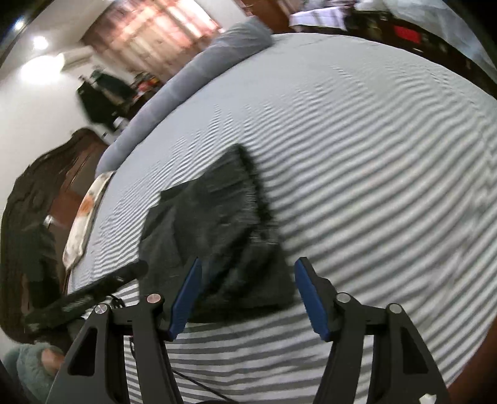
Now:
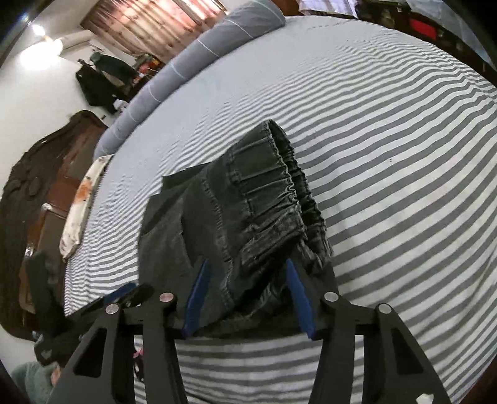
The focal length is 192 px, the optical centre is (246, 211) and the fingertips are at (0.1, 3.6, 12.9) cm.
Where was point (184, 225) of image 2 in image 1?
[175, 229]
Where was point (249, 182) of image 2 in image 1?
[222, 192]
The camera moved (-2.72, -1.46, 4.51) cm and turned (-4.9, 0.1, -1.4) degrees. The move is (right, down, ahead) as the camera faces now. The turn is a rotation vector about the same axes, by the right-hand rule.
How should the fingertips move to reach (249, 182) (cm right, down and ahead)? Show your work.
Match in image 1: (222, 192)
Lens distortion: small
Corrected for the turn = (222, 192) rotated by (4.9, -0.1, 1.4) degrees = (222, 175)
Parallax in x = 222 - 249 = -27 px
Pixels from centre = 222 - 246 = -24 px
Depth = (focal length · move right - pixels from centre · move ahead) / parallax = (192 · (-2.72) - (-24) · 4.51) / (-27) = (-522.24 - (-108.24)) / (-27) = -414 / (-27) = 15.3 cm
Right of the camera = (x - centre x) · depth / focal length = (249 - 246) · 15.3 / 192 = 0.2 cm
Down from the camera = (y - centre y) · depth / focal length = (182 - 211) · 15.3 / 192 = -2.3 cm
From the fingertips = (right, down, depth) - fingertips = (0.2, -2.3, 15.3) - (0.1, 3.6, 12.9) = (0.1, -5.9, 2.4) cm
Between the fingers? no
